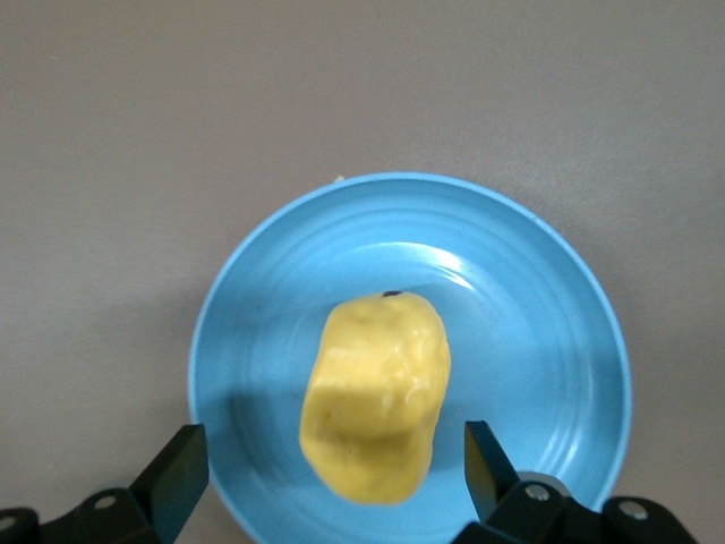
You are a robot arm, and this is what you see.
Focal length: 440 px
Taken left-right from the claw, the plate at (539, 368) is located 9 centimeters right.
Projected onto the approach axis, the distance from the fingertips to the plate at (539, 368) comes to 4 centimeters.
